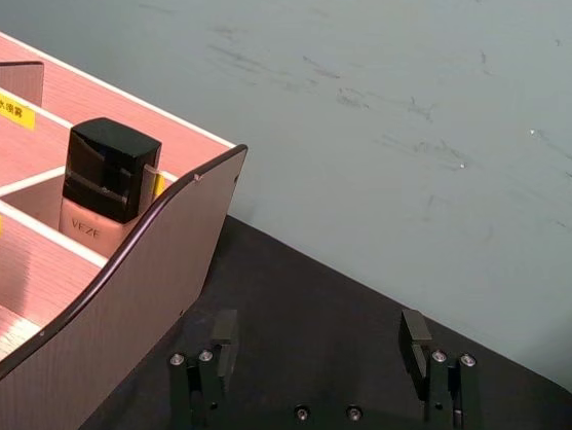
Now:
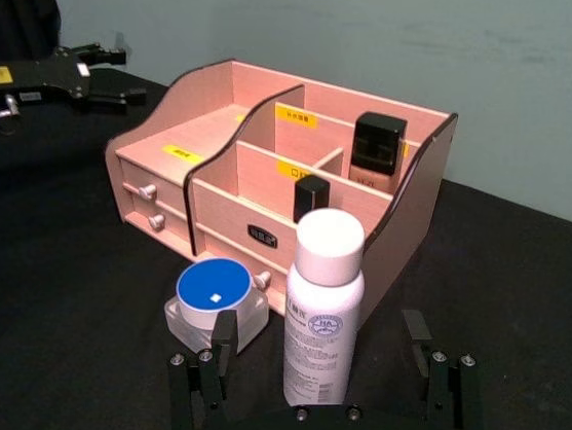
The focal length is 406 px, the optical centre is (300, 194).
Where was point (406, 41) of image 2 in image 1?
[214, 47]
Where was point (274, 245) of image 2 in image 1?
out of view
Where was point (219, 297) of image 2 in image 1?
out of view
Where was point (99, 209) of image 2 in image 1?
out of view
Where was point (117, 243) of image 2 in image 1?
out of view
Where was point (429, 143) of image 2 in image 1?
[188, 182]
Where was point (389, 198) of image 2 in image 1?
[101, 263]
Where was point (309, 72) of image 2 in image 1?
[90, 58]
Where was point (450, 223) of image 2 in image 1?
[232, 283]
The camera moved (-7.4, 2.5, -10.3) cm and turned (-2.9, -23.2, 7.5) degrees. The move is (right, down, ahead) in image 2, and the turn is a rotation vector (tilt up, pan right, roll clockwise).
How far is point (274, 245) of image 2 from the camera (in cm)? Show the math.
In image 1: out of view, so can't triangulate
Depth by eye ≈ 31.6 cm
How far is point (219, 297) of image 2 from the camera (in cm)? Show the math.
In image 1: out of view, so can't triangulate
Depth by eye ≈ 28.1 cm
